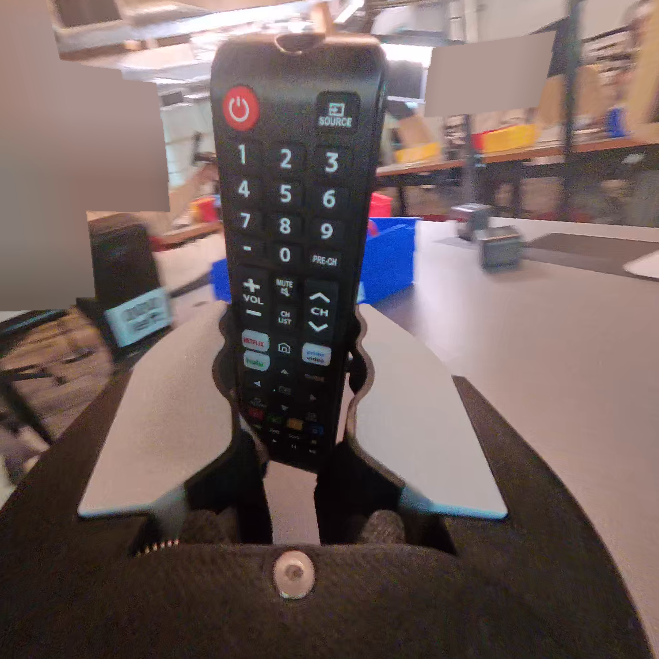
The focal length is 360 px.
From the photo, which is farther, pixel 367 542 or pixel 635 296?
pixel 635 296

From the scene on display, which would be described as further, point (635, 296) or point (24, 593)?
point (635, 296)

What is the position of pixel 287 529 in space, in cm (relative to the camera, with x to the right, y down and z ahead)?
(-3.2, 14.0, 24.7)

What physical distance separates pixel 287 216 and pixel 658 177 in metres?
2.481

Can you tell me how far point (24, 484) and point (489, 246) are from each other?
61.8 centimetres

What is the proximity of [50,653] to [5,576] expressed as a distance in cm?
1.7

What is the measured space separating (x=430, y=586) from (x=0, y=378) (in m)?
0.667

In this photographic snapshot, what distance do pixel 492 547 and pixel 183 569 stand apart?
0.048 metres

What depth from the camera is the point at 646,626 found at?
17.9 centimetres

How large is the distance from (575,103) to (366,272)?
1413mm

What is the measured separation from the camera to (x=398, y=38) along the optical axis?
0.755 metres

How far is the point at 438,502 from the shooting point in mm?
66

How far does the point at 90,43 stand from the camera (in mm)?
3463

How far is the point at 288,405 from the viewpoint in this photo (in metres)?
0.140

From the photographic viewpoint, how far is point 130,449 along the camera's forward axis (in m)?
0.068

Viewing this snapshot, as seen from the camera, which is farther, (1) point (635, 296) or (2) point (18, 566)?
(1) point (635, 296)

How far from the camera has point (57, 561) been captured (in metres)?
0.050

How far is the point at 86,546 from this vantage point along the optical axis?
52mm

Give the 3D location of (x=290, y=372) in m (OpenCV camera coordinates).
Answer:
(-0.016, 0.016, 0.131)

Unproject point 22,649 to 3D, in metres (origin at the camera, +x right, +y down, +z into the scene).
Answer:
(-0.037, 0.039, 0.039)

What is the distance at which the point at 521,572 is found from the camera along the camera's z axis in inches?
2.26
